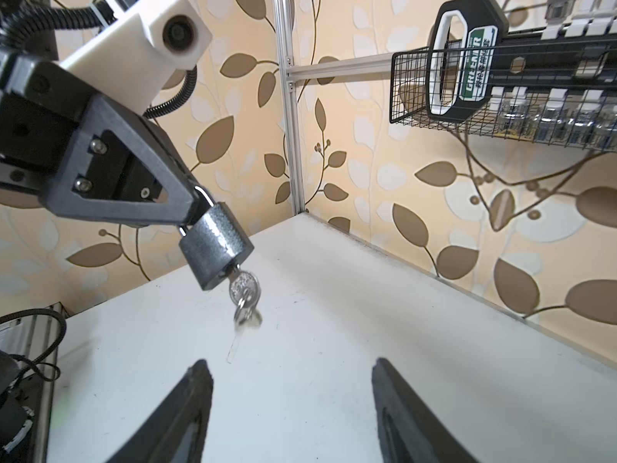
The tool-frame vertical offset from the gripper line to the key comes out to 0.8 cm up.
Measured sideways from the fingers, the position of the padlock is 3.5 cm to the left.
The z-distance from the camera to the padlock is 12.4 cm.
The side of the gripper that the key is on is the left.
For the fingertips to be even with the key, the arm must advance 3.6 cm.
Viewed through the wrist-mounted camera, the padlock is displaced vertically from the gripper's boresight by 2.3 cm up.
